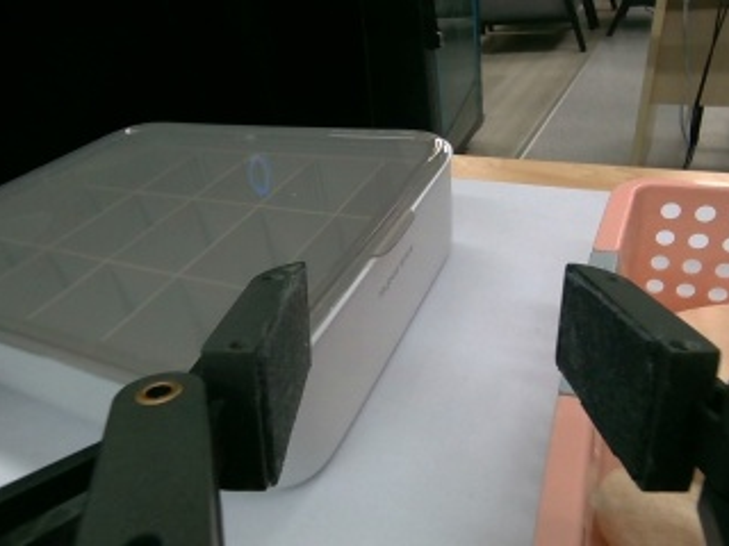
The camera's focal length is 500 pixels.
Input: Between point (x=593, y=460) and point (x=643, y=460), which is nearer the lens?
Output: point (x=643, y=460)
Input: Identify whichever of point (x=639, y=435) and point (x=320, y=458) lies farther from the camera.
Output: point (x=320, y=458)
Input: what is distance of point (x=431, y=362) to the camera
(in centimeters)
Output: 27.9
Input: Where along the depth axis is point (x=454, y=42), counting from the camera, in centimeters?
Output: 164.7
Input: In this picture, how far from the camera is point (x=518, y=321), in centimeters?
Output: 29.2
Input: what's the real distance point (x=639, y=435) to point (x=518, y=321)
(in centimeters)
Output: 22.5
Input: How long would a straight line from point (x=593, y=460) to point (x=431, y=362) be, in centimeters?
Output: 14.0
